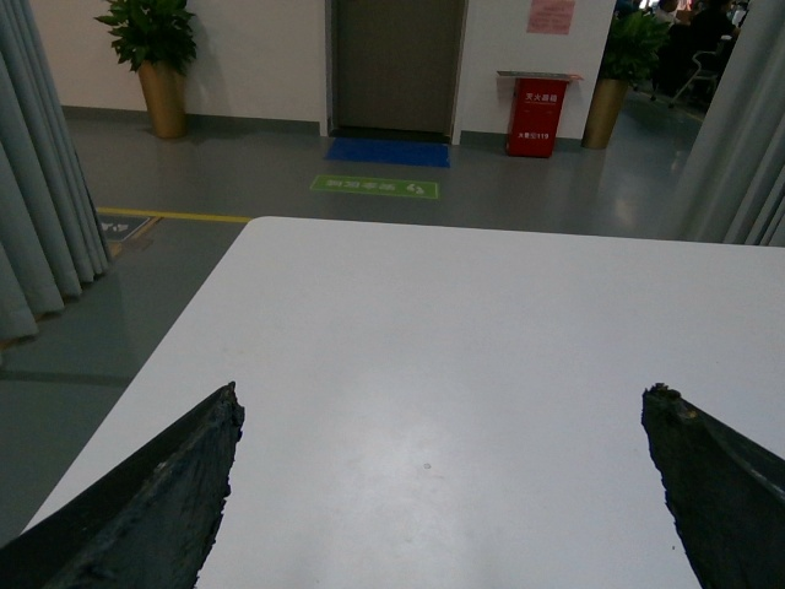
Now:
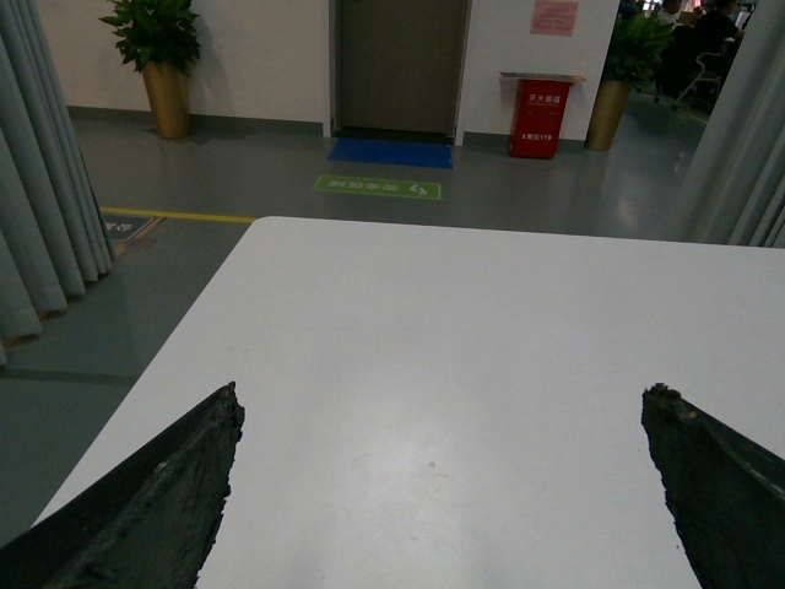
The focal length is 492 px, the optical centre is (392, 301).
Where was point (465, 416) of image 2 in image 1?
[461, 417]
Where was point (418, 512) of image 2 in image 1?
[414, 514]
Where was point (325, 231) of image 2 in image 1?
[321, 231]
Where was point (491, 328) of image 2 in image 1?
[487, 328]
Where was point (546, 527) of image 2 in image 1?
[542, 528]
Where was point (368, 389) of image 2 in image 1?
[364, 390]
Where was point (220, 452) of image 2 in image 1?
on the gripper
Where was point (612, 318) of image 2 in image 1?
[609, 317]
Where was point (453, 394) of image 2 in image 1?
[449, 394]
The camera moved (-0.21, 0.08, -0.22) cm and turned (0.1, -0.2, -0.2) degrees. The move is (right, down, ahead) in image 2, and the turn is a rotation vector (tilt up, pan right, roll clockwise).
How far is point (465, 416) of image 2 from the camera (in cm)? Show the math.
Match in image 1: (461, 417)
Lens distortion: small
Corrected for the turn = (461, 417) rotated by (-0.1, 0.2, 0.2) degrees = (462, 418)
Shift in x = 462 − 465 = -3 px, too small to triangulate
Depth by eye ≈ 39.1 cm
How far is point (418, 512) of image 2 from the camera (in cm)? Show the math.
Match in image 1: (414, 514)
Lens distortion: small
Corrected for the turn = (414, 514) rotated by (-0.1, 0.2, 0.2) degrees = (415, 515)
Shift in x = 415 − 418 = -3 px, too small to triangulate
Depth by eye ≈ 31.2 cm
